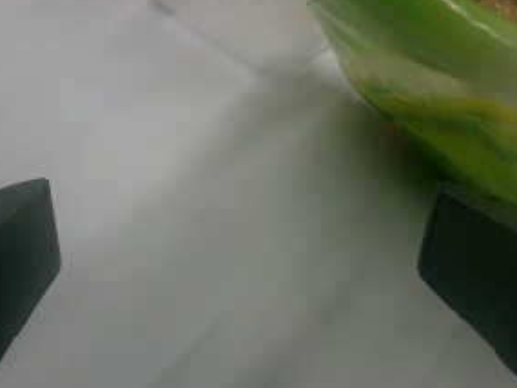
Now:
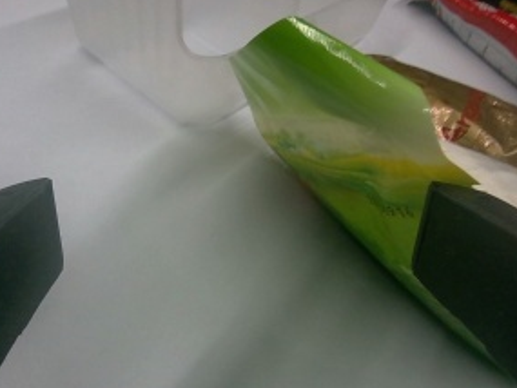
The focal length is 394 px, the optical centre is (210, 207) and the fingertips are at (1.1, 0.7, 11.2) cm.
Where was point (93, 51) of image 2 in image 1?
[164, 1]
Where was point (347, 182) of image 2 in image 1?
[456, 124]
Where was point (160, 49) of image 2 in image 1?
out of view
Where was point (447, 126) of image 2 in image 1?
out of view
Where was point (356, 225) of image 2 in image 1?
[467, 171]
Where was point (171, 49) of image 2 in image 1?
out of view
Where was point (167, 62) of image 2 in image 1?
[246, 6]
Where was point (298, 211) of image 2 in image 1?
[394, 157]
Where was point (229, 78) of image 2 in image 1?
[311, 21]
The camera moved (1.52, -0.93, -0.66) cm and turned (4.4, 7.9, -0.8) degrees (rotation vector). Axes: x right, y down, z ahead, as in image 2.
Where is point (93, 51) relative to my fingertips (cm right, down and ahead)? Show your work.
In image 1: (164, 1)
Lens distortion: small
With the camera's turn undone = (164, 1) rotated by (-4.4, -7.9, 0.8) degrees = (113, 33)
Shift in x = 113 - 93 = 20 px
Pixels from centre = 113 - 210 = -97 px
Depth = (focal length × move right - pixels from centre × move ahead) / shift = (394 × 1.52 - (-97) × (-0.66)) / 20 = (598.88 - 64.02) / 20 = 534.86 / 20 = 26.7 cm
Right of the camera = (x - centre x) × depth / focal length = (93 - 210) × 26.7 / 394 = -7.9 cm
Down from the camera = (y - centre y) × depth / focal length = (51 - 207) × 26.7 / 394 = -10.6 cm
From the fingertips = (right, down, depth) - fingertips = (-7.9, -10.6, 26.7) - (1.1, 0.7, 11.2) = (-9.0, -11.3, 15.5) cm
Between the fingers? no
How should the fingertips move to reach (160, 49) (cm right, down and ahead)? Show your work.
In image 1: out of view, so can't triangulate
Depth by eye ≈ 20.6 cm
Right of the camera = (x - centre x) × depth / focal length = (160 - 210) × 20.6 / 394 = -2.6 cm
Down from the camera = (y - centre y) × depth / focal length = (49 - 207) × 20.6 / 394 = -8.3 cm
From the fingertips = (right, down, depth) - fingertips = (-2.6, -8.3, 20.6) - (1.1, 0.7, 11.2) = (-3.7, -9.0, 9.4) cm
Between the fingers? no
